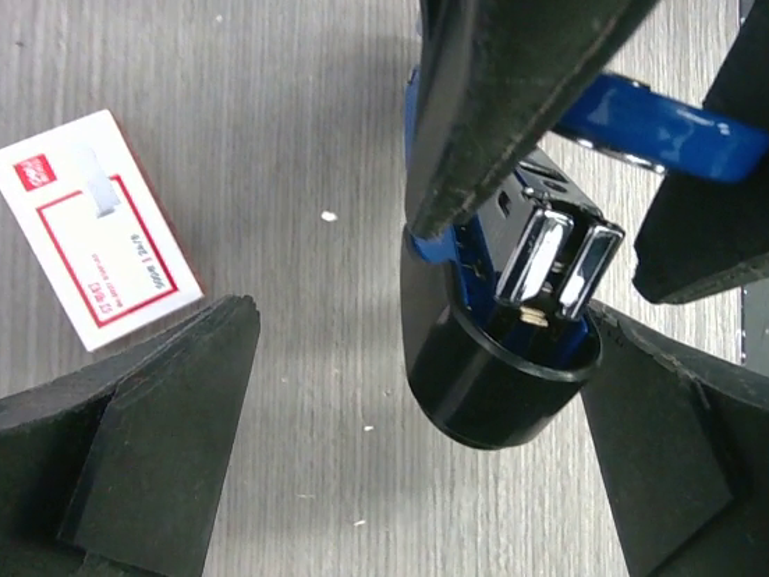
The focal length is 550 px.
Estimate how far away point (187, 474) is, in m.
0.105
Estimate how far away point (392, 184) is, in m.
0.211
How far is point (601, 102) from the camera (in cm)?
6.1
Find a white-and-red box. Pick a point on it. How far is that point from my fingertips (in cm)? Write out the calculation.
Where the fingertips would meet: at (411, 312), depth ≈ 14.9 cm
White-and-red box: at (74, 187), depth ≈ 17.2 cm
Ahead = object depth − fingertip depth = 17.2 − 14.9 = 2.3 cm
Right of the fingertips ≈ -10.8 cm
Down from the fingertips ≈ -3.7 cm
Total distance = √(ahead² + right² + down²) = √(2.3² + (-10.8)² + (-3.7)²) = 11.6 cm
